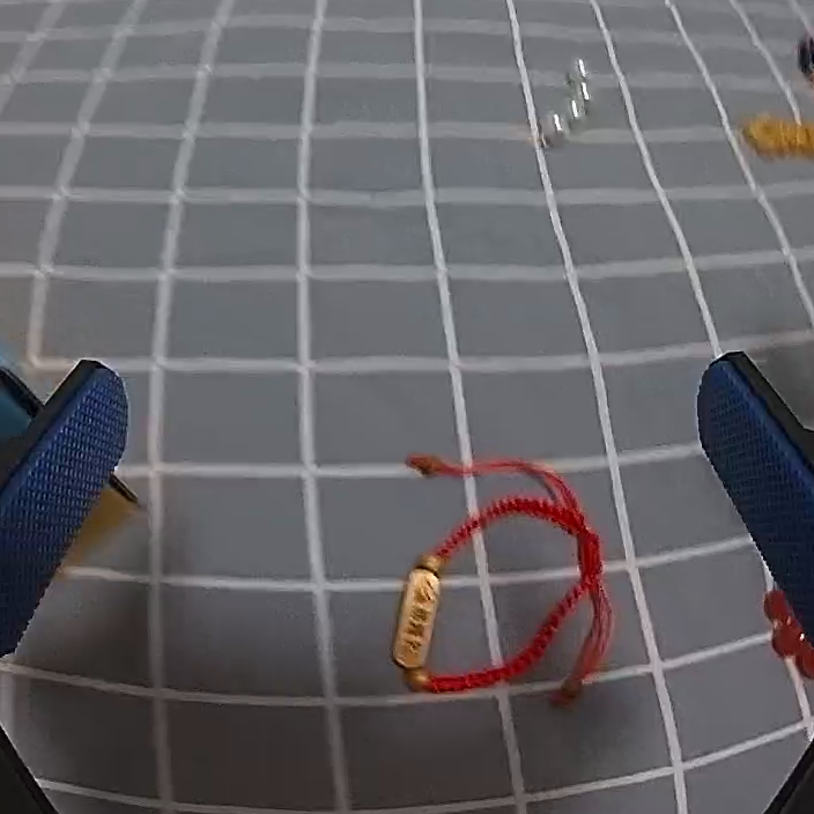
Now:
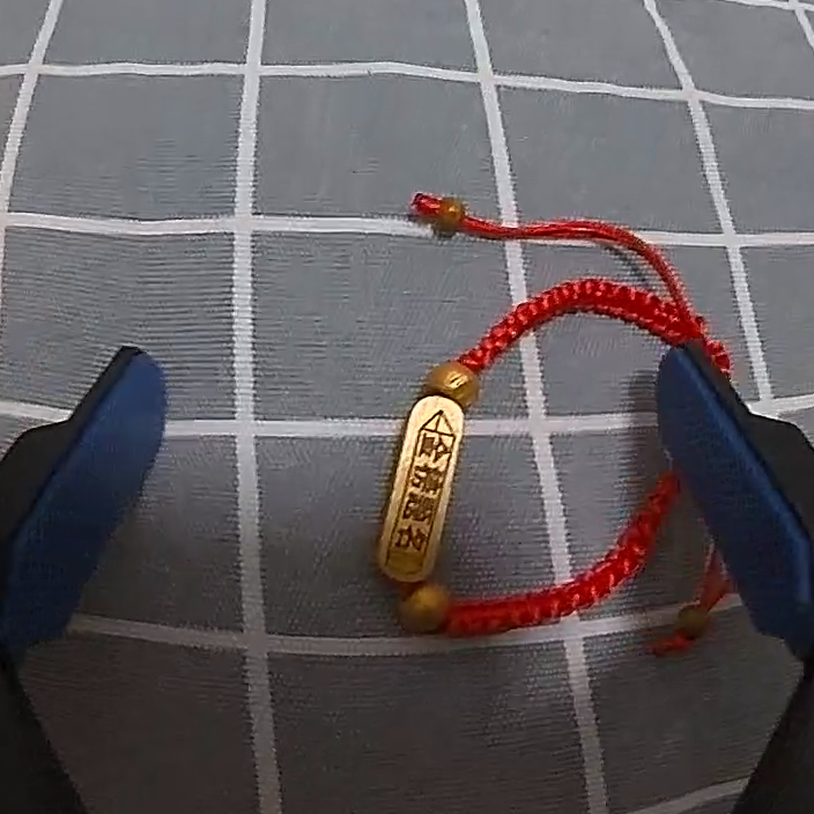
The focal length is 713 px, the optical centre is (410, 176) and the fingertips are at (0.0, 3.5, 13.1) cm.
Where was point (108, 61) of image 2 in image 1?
[206, 357]
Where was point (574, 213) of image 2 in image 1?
[508, 454]
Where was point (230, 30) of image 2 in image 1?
[286, 333]
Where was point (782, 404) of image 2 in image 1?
[639, 560]
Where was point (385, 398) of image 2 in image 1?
[394, 569]
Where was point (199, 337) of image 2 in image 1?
[285, 537]
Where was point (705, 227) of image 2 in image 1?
[597, 453]
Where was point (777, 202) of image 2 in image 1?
[650, 428]
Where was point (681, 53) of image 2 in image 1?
[592, 326]
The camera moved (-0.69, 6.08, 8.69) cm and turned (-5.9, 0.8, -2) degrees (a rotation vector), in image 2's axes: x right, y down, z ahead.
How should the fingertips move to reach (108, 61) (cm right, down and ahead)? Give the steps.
Same point in image 1: (206, 357)
Lens distortion: too large to triangulate
Depth ≈ 14.4 cm
Right of the camera ≈ -6.6 cm
Down from the camera ≈ -2.5 cm
Offset = (right, down, depth) - fingertips = (-6.6, -2.5, 14.4) - (0.0, 3.5, 13.1) = (-6.6, -6.0, 1.3) cm
Between the fingers? no
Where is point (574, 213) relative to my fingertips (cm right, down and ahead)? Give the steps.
Same point in image 1: (508, 454)
Lens distortion: too large to triangulate
Depth ≈ 13.8 cm
Right of the camera = (x - centre x) × depth / focal length = (574 - 410) × 13.8 / 713 = 3.2 cm
Down from the camera = (y - centre y) × depth / focal length = (213 - 176) × 13.8 / 713 = 0.7 cm
Offset = (right, down, depth) - fingertips = (3.2, 0.7, 13.8) - (0.0, 3.5, 13.1) = (3.2, -2.8, 0.7) cm
Between the fingers? no
